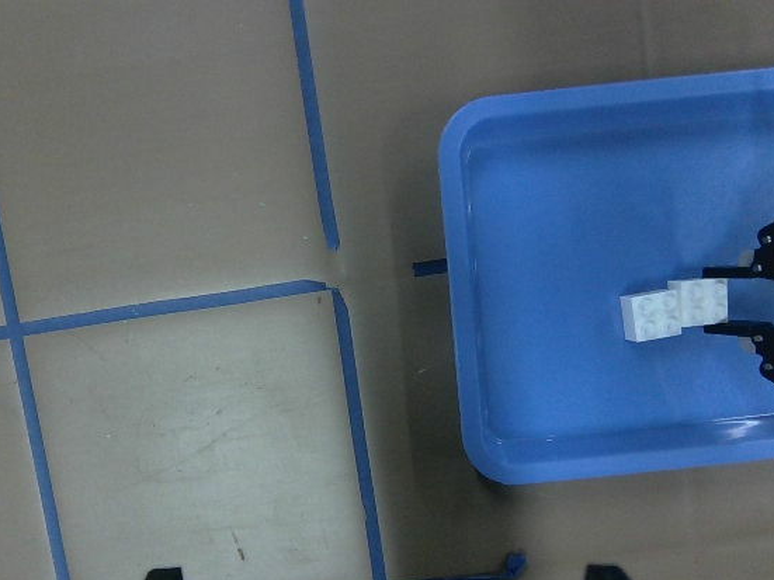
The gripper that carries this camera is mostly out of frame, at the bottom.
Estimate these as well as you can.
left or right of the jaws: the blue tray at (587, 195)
right
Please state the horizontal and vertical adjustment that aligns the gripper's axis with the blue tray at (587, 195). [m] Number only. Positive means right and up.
[0.168, 0.128]
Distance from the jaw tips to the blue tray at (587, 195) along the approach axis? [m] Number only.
0.321
